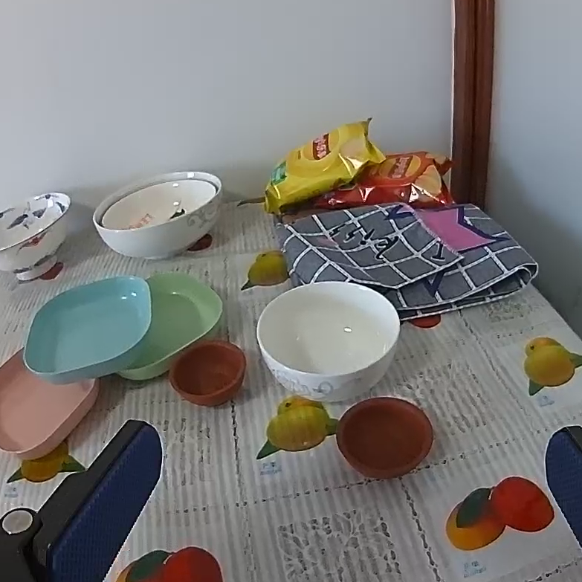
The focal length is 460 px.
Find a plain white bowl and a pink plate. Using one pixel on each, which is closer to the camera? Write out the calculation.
Plain white bowl: pixel (325, 338), depth ≈ 42.8 cm
Pink plate: pixel (24, 412), depth ≈ 36.9 cm
Depths: 36.9 < 42.8
Closer: pink plate
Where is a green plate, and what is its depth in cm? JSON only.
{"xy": [185, 308], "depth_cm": 50.0}
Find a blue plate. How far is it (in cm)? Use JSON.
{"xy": [90, 331], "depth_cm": 42.1}
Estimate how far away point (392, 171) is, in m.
0.652
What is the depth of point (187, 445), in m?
0.357
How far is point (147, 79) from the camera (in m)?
0.603
